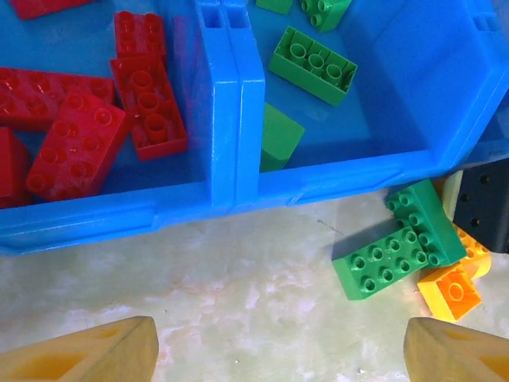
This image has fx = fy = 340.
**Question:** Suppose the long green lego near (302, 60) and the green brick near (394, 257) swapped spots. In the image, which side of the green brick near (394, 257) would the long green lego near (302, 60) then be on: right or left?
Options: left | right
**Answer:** right

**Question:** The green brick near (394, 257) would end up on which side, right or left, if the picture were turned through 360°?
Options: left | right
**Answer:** right

